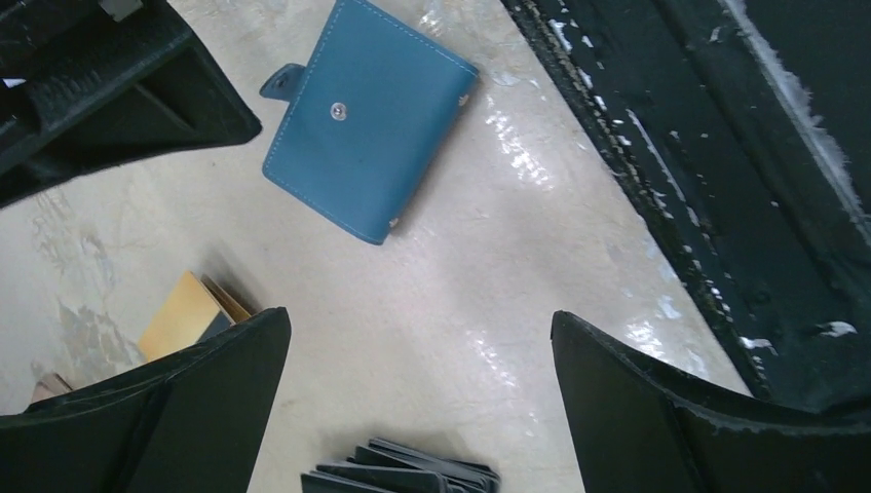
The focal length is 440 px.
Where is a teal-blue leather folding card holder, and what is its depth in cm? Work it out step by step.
Location: (376, 97)
Endpoints: (280, 70), (430, 160)
Size in pixels = √((430 - 280)² + (160 - 70)²) = 175 px
Actual size ≈ 8.7 cm
Distance from the camera = focal length · actual size / size in pixels = 440 · 8.7 / 175 = 21.9 cm
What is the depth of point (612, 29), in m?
0.197
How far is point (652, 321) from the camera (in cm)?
21.7
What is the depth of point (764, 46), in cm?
17.6
